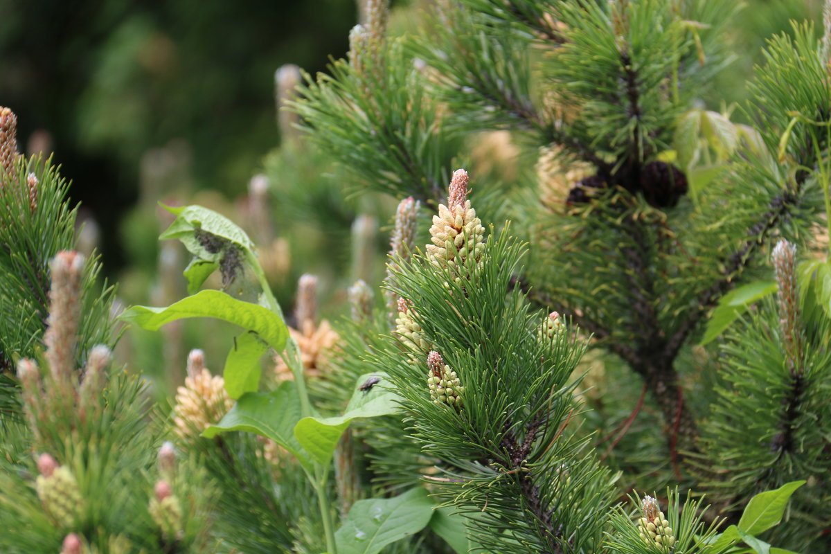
is the pine bud seen at (789, 300) closer than 70 cm to the camera
Answer yes or no.

yes

the male pine cone seen at (456, 229) further than 100 cm from cam
Answer yes or no.

no

I'd like to know how much farther the dark brown branch seen at (730, 271) is than the broad green leaf seen at (213, 309) from where the camera is. Reply in plain English.

The depth of the dark brown branch seen at (730, 271) exceeds that of the broad green leaf seen at (213, 309) by 9.7 cm.

How far off is the tan colored bud seen at (63, 316) from whoever took this picture? Reply in plain English.

From the viewpoint of this photo, the tan colored bud seen at (63, 316) is 34.9 cm away.

At what distance from the camera does point (373, 76) appear? Reply in plain English.

Point (373, 76) sits 52.5 cm from the camera.

the depth at point (642, 121)? Reply in plain English.

In this image, the depth of point (642, 121) is roughly 50.7 cm.

From this vantage point, how far off is point (685, 326)? Reply in plain English.

The z-distance from the camera to point (685, 326) is 53.1 cm.

